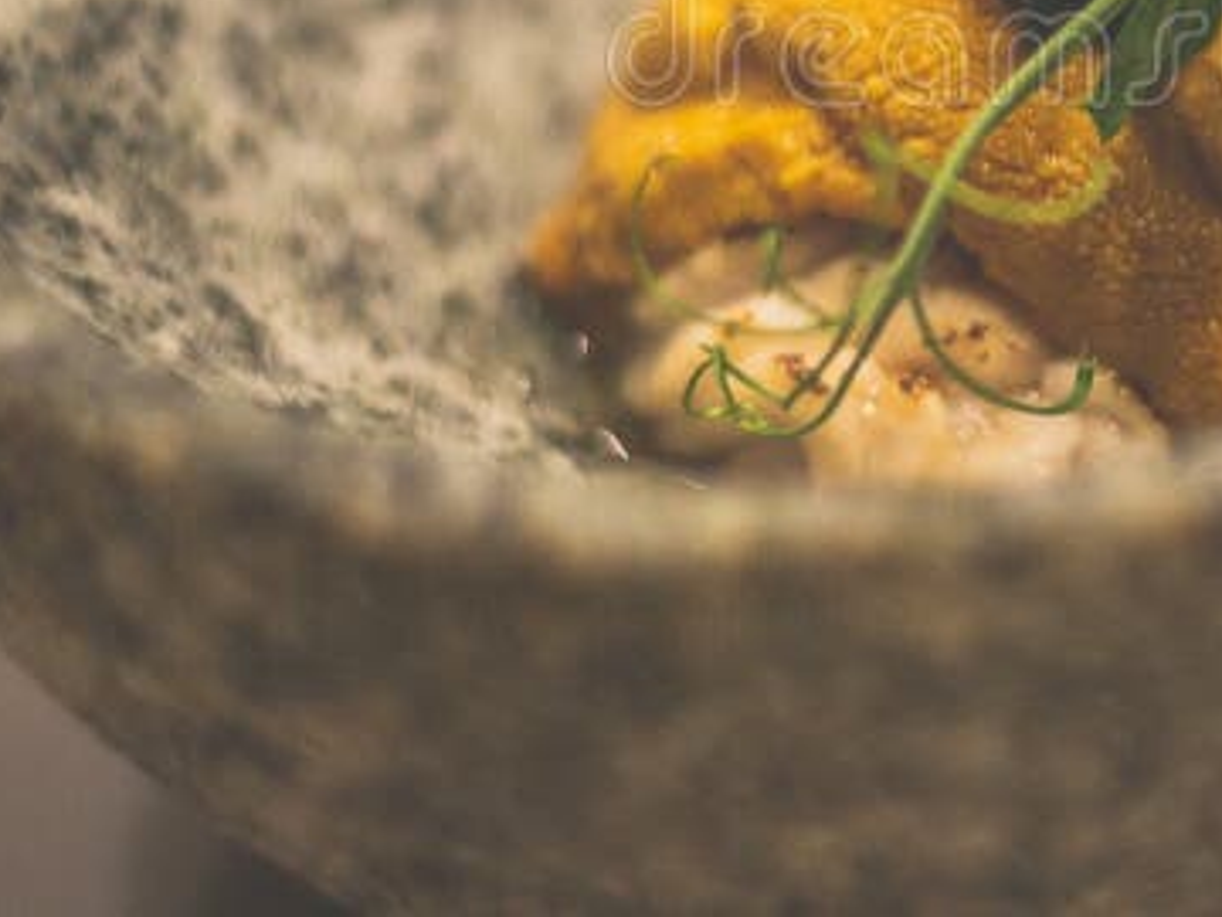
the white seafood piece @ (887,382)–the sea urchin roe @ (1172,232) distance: 1.9 centimeters
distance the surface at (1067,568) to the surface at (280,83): 10.2 centimeters
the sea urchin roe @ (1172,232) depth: 26.4 centimeters
